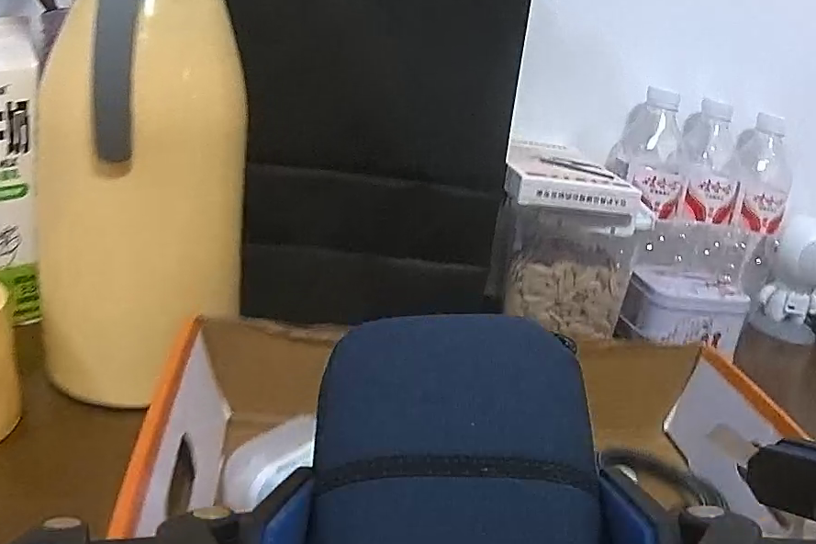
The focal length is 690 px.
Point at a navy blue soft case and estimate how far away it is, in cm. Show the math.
Pixel: (456, 479)
Edge pixels: (308, 498), (601, 488)
Size in pixels = √((601 − 308)² + (498 − 488)²) = 293 px
Physical size ≈ 5.8 cm
Distance = focal length × physical size ÷ size in pixels = 690 × 5.8 ÷ 293 = 13.7 cm
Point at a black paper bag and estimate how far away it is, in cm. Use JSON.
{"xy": [374, 111], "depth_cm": 49.0}
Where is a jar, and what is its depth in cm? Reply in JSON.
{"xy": [571, 277], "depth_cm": 54.3}
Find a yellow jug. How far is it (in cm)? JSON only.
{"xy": [139, 212], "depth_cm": 34.6}
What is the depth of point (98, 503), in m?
0.308
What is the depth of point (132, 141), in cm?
32.1
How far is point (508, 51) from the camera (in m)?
0.476
